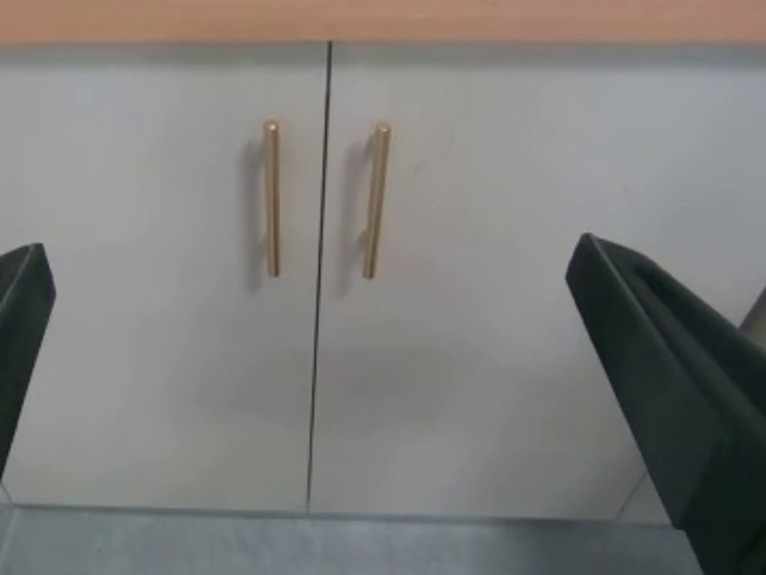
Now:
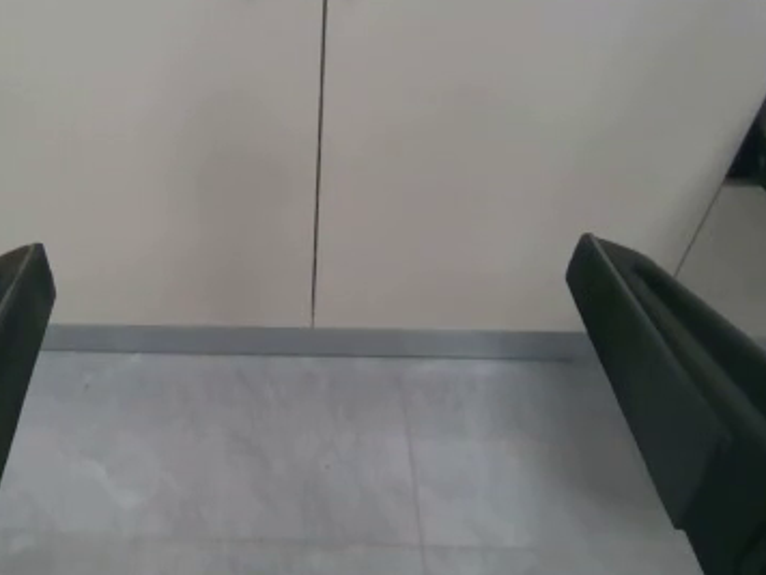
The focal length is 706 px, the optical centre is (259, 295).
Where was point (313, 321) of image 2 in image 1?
[308, 506]
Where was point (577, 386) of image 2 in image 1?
[553, 546]
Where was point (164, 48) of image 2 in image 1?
[173, 329]
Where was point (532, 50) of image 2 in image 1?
[504, 331]
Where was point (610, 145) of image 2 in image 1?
[576, 391]
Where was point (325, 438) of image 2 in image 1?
out of view
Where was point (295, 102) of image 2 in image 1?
[291, 363]
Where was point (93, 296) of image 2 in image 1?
[106, 487]
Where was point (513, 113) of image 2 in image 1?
[488, 370]
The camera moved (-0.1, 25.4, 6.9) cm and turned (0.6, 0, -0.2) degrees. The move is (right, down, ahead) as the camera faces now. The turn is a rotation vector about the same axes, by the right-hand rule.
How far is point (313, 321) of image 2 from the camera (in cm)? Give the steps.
Same point in image 1: (308, 506)
Lens distortion: small
With the camera's turn undone = (308, 506) rotated by (-0.6, 0, 0.2) degrees = (307, 514)
Parallax in y = 514 - 321 = 193 px
Pixels from centre = 514 - 295 = 219 px
Depth = (focal length * move down - pixels from centre * move ahead) / parallax = (706 * 25.4 - 219 * 6.9) / 193 = (17932.4 - 1511.1) / 193 = 16421.3 / 193 = 85.1 cm
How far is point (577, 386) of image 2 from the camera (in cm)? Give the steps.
Same point in image 1: (553, 546)
Lens distortion: small
With the camera's turn undone = (553, 546) rotated by (-0.6, 0, 0.2) degrees = (553, 555)
Parallax in y = 555 - 386 = 169 px
Pixels from centre = 555 - 295 = 260 px
Depth = (focal length * move down - pixels from centre * move ahead) / parallax = (706 * 25.4 - 260 * 6.9) / 169 = (17932.4 - 1794) / 169 = 16138.4 / 169 = 95.5 cm
